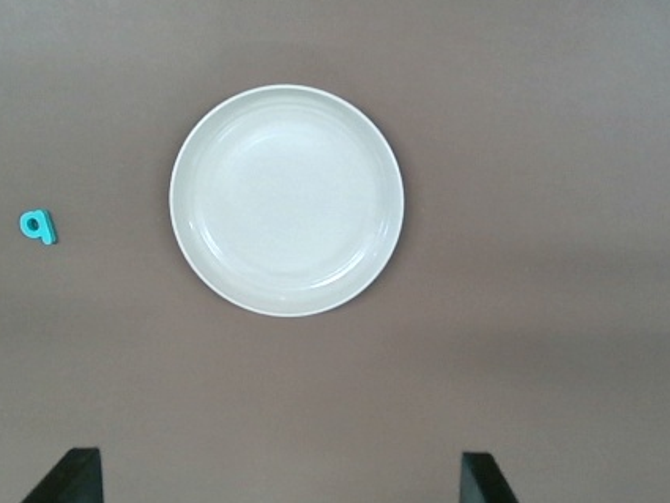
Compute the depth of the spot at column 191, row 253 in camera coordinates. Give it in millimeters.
535 mm
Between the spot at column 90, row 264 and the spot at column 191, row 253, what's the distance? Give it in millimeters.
101 mm
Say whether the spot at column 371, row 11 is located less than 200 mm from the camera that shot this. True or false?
false
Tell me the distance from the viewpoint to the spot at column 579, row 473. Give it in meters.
0.599 m
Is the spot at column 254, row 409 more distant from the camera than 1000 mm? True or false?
false
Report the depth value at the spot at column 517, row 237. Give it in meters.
0.545 m
